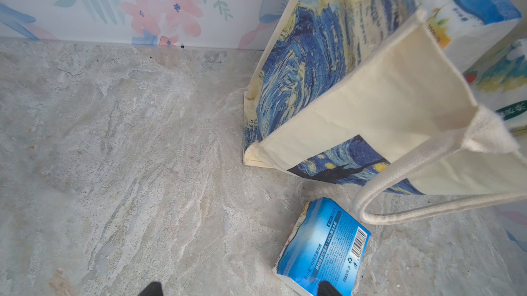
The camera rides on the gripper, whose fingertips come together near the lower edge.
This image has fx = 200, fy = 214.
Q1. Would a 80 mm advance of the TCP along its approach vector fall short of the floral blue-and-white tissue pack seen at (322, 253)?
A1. Yes

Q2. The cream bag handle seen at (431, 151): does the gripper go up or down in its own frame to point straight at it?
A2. In the tool frame, the vertical direction toward the cream bag handle seen at (431, 151) is up.

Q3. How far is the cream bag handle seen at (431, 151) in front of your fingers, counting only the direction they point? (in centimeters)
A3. 5.5 cm forward.

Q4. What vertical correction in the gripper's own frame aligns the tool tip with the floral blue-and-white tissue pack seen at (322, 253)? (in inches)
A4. The gripper's vertical error to the floral blue-and-white tissue pack seen at (322, 253), expressed in its own frame, is 5.0 in down.

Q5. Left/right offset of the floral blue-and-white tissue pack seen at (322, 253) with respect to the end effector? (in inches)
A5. My estimate is 4.5 in to the right.

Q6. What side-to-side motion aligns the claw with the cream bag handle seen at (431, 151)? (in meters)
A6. For the cream bag handle seen at (431, 151): 0.120 m to the right.

